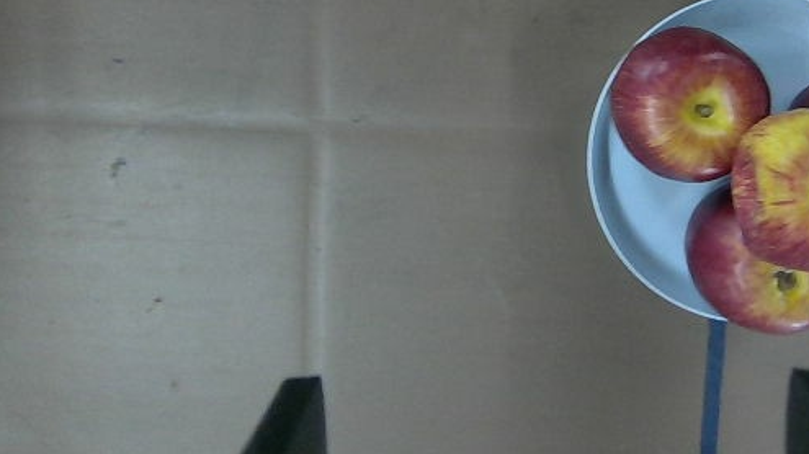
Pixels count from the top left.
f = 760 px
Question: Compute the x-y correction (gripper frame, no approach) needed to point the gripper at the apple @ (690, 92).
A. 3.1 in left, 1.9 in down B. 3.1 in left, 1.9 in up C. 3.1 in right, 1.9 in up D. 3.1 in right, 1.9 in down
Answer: C.

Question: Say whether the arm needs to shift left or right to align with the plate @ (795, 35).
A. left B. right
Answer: B.

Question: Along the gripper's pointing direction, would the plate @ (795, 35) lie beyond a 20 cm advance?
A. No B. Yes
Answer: B.

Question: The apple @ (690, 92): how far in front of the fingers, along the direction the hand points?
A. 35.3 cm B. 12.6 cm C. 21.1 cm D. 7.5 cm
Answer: C.

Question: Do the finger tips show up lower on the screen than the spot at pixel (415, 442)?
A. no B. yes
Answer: A.

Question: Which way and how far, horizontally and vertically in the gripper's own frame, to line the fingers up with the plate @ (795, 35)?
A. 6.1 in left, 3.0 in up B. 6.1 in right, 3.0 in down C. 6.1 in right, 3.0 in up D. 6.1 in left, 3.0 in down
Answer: C.

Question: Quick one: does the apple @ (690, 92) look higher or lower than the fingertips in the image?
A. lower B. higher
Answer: B.

